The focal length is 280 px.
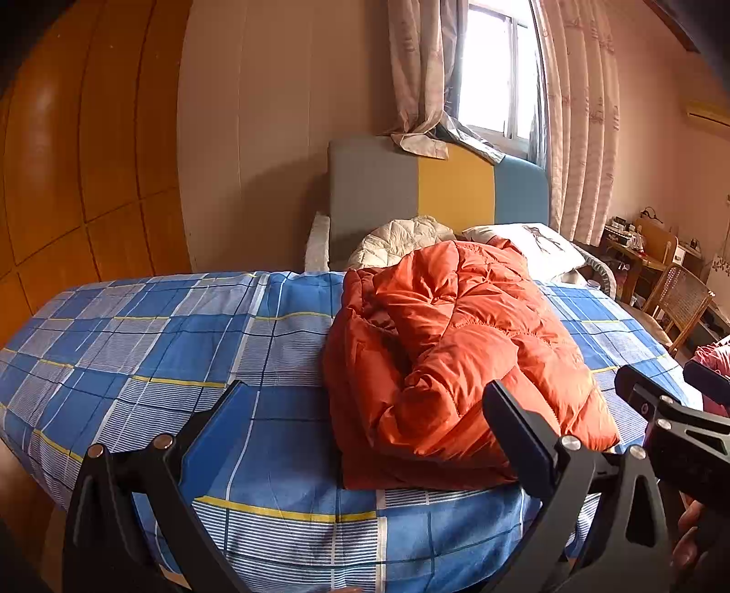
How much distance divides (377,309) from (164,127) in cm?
158.3

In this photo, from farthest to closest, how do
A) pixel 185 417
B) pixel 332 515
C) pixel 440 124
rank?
pixel 440 124, pixel 185 417, pixel 332 515

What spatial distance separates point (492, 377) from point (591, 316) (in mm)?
542

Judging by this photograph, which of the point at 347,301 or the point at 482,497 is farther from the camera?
the point at 347,301

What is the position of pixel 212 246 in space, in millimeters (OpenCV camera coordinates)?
(-907, -352, 1483)

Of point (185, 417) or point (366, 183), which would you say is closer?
point (185, 417)

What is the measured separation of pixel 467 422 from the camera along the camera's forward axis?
0.156 metres

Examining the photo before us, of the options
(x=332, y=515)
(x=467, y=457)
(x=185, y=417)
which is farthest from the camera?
(x=185, y=417)

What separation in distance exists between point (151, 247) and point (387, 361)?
1.432 metres

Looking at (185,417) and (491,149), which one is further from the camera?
(491,149)

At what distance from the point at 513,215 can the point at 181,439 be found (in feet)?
4.635

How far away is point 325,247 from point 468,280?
1.871 feet

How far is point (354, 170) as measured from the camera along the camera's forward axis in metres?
1.057

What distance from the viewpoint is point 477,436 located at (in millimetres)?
152

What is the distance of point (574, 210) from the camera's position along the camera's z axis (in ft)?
3.997

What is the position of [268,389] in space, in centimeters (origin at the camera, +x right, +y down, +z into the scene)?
(-11.2, 9.8, 30.7)

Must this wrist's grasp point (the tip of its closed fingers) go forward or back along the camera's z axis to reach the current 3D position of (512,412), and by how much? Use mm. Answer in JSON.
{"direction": "back", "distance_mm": 47}

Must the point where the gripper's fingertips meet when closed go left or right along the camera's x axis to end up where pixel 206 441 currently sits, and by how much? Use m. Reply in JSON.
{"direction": "left", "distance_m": 0.048}

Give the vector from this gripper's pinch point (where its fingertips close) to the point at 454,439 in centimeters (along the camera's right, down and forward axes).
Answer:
(5.5, 4.7, 2.1)

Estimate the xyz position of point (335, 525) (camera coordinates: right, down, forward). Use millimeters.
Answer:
(-23, 177, 175)

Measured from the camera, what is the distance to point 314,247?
782mm

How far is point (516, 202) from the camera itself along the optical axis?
3.733 feet

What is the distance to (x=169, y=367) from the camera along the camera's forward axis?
12.47 inches

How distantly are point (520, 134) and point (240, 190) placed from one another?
1645 mm

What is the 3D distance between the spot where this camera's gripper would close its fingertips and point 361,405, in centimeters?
7.8

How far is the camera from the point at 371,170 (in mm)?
1060

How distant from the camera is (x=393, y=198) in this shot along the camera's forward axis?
3.595 ft
